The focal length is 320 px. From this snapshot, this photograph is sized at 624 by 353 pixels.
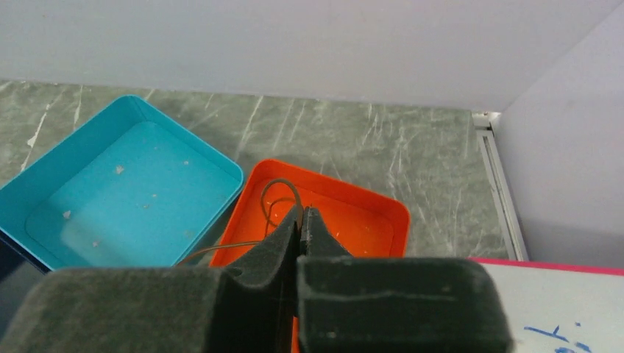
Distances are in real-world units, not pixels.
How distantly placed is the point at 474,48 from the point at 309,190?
0.271 m

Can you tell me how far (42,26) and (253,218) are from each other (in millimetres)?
319

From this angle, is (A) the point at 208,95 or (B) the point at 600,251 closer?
(B) the point at 600,251

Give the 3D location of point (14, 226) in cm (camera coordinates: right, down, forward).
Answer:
(-31.2, 5.3, 32.5)

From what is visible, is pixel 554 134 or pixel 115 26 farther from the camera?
pixel 554 134

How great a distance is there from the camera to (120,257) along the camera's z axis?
0.345m

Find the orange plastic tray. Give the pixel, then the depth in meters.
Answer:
(368, 213), 0.402 meters

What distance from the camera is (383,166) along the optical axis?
43.9cm

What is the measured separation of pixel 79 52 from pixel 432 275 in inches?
19.31

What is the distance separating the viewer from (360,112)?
0.472m

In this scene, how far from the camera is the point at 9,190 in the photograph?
31.2cm

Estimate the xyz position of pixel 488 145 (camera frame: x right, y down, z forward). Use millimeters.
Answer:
(269, -46, 499)

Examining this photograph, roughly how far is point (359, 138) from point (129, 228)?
30.9cm

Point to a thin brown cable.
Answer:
(280, 180)

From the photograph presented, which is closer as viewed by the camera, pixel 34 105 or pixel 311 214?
pixel 311 214

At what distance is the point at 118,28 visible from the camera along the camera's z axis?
35.7 centimetres

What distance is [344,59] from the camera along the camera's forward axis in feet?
1.338

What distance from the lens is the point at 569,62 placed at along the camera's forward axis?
1.304 ft

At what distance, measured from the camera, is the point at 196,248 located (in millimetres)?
325
